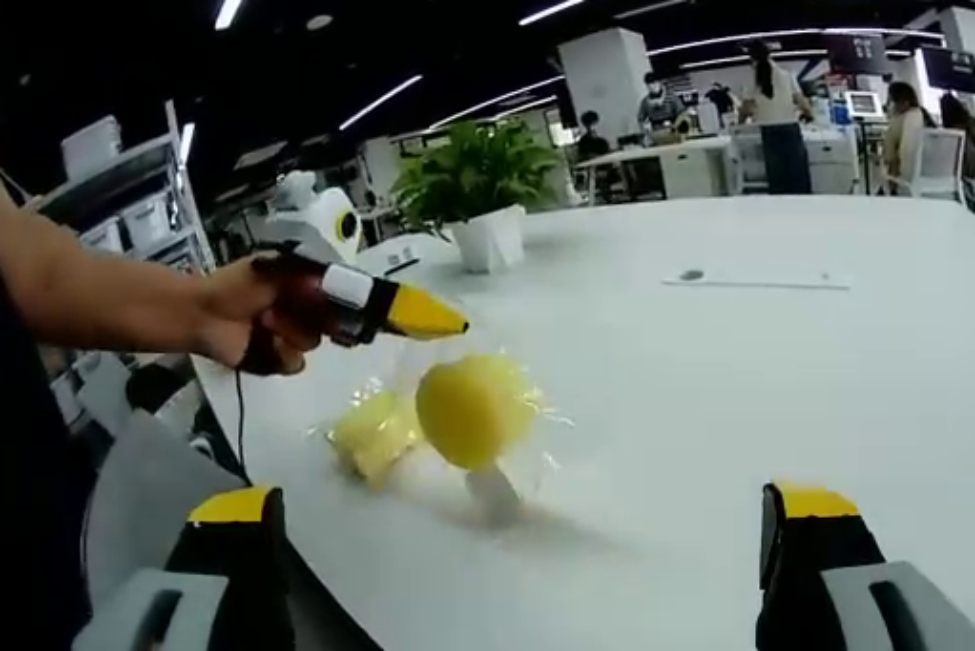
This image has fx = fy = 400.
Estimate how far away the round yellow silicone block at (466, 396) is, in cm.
25.5
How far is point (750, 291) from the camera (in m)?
0.485
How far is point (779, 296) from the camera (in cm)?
44.7
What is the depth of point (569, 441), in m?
0.337
